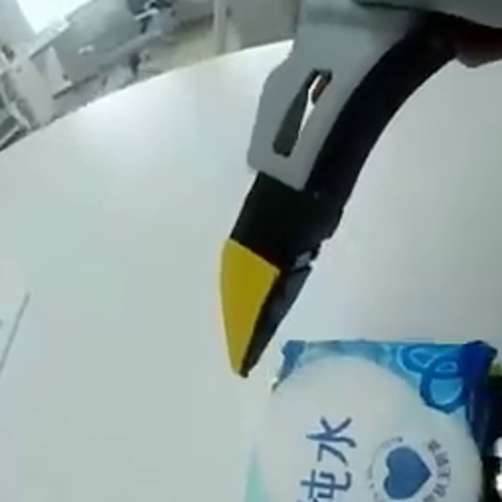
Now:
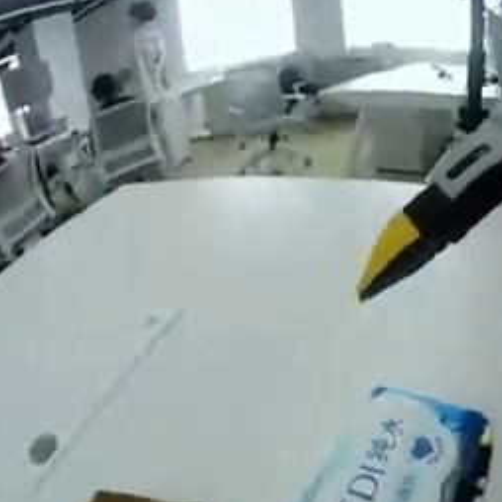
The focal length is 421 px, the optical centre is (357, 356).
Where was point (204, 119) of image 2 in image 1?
[62, 72]
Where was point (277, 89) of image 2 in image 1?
[127, 14]
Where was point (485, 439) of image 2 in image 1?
[493, 373]
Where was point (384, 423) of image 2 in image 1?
[316, 437]
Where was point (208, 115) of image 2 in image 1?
[64, 66]
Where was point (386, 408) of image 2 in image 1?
[309, 398]
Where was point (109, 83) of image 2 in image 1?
out of view
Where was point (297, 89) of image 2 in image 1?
[148, 7]
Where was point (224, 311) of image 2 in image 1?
[71, 277]
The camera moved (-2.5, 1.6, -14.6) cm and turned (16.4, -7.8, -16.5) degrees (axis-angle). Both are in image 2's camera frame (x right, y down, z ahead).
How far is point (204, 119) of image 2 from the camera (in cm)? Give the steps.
Match in image 1: (62, 72)
Lens distortion: too large to triangulate
Estimated depth ≈ 380.7 cm
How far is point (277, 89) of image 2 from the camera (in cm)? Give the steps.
Match in image 1: (127, 14)
Lens distortion: too large to triangulate
Estimated depth ≈ 312.0 cm
